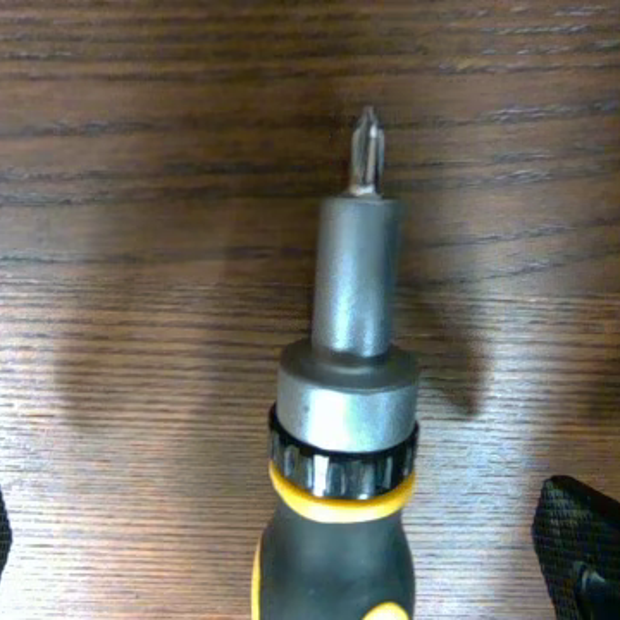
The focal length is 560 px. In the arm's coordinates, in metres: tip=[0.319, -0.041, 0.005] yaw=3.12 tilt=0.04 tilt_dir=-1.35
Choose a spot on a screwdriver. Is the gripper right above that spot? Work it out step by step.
Screwdriver: pixel (333, 574)
Going straight down, the gripper lands at: (270, 508)
Offset right in the image ≈ 0.010 m
Offset up in the image ≈ -0.005 m
Image right, in the arm's axes = (cos(yaw), sin(yaw)) = (cos(3.12), sin(3.12)) = (-1.000, 0.022)
Image up, in the arm's axes = (-sin(yaw), cos(yaw)) = (-0.022, -1.000)
Move = offset right × image right + offset up × image up = 0.010 × (-1.000, 0.022) + (-0.005) × (-0.022, -1.000) = (-0.010, 0.005) m
Target = tip + move = (0.319, -0.041) + (-0.010, 0.005) = (0.309, -0.036) m
Distance to move = √((-0.010)² + 0.005²) = 0.011 m
Lined up (within 0.02 m)? 0.011 < 0.02, so yes
